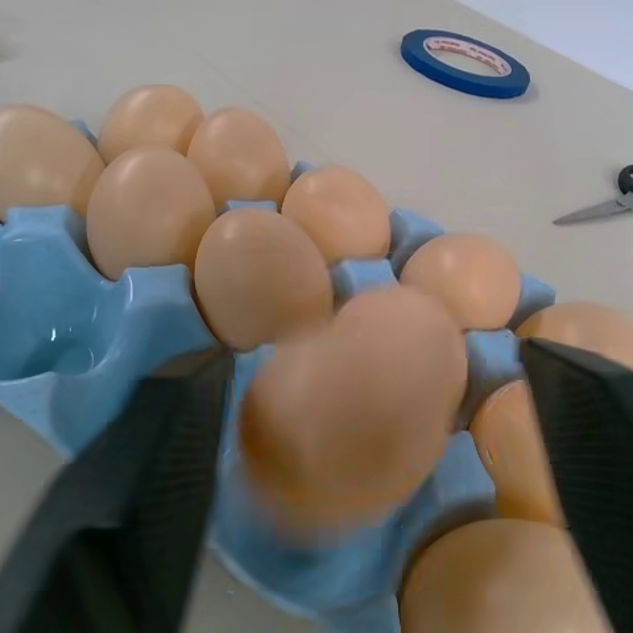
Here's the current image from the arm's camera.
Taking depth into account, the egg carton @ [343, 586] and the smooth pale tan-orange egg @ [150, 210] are 11.6 centimeters apart.
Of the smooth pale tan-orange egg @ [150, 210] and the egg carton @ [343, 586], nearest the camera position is the egg carton.
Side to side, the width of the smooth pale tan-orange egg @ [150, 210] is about 3.7 centimeters.
